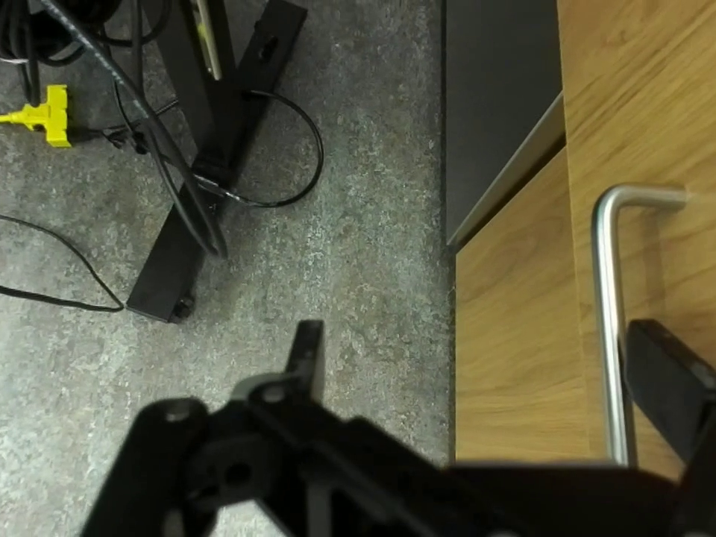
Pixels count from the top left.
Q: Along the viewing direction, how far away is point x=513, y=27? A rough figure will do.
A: 23 in.
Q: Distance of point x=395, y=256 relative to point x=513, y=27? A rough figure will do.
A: 18 in.
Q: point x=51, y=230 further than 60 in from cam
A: No.
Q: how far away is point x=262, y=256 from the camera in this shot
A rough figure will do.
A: 37 in.
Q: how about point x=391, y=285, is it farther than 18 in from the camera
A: Yes.
